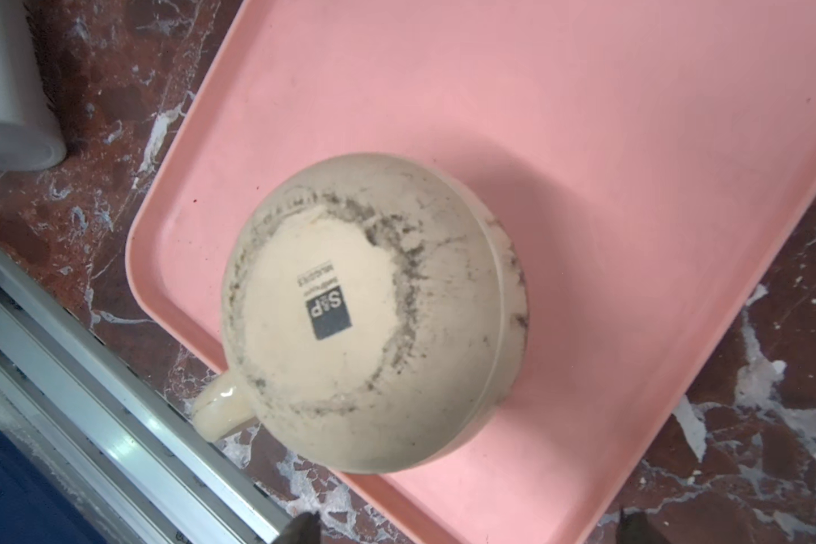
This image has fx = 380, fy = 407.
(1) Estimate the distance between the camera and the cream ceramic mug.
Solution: I'd estimate 10 centimetres.
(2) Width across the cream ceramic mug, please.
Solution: My estimate is 9 centimetres.
